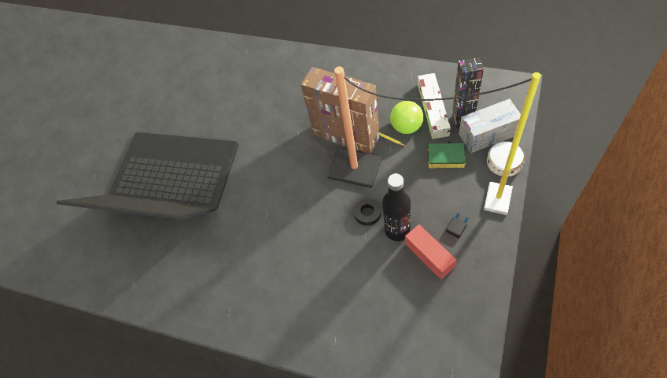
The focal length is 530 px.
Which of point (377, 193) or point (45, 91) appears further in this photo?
point (45, 91)

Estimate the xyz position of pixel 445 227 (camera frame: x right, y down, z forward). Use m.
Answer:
(0.262, 0.089, 1.245)

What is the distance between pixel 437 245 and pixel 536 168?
1.27m

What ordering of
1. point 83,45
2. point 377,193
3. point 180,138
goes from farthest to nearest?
1. point 83,45
2. point 180,138
3. point 377,193

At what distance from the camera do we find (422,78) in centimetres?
142.3

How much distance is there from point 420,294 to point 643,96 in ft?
2.57

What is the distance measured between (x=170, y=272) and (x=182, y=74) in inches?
24.75

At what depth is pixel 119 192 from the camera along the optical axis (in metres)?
1.39

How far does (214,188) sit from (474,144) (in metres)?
0.66

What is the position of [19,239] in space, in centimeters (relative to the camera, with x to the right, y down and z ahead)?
(-80.9, 13.1, 136.9)

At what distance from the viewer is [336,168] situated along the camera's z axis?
4.408 ft

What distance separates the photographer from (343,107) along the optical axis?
3.681 ft

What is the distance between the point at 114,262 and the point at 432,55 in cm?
188.3

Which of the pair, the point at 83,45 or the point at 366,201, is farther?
the point at 83,45

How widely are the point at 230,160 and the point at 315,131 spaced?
236mm

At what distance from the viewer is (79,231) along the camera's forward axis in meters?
1.36

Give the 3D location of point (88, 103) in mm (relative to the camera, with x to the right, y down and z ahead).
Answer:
(-726, -253, 1575)

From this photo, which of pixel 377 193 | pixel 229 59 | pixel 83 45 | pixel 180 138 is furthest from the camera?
pixel 83 45

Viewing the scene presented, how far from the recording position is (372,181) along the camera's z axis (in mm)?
1312

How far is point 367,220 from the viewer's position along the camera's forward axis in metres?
1.26

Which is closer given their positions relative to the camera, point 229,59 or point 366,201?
point 366,201

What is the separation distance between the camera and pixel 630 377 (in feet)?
3.50

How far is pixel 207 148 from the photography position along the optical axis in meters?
1.43
